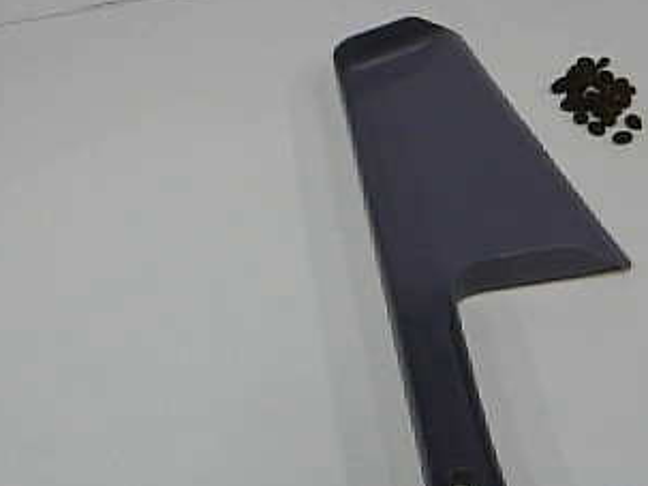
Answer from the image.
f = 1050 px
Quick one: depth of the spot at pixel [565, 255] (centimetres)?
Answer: 49.9 cm
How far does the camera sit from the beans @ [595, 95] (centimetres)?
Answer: 58.3 cm
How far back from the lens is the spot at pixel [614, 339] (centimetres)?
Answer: 46.7 cm
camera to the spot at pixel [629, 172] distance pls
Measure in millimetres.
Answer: 543 mm
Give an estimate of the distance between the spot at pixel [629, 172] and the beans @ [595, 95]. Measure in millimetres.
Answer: 61 mm
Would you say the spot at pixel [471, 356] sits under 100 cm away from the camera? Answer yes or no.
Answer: yes
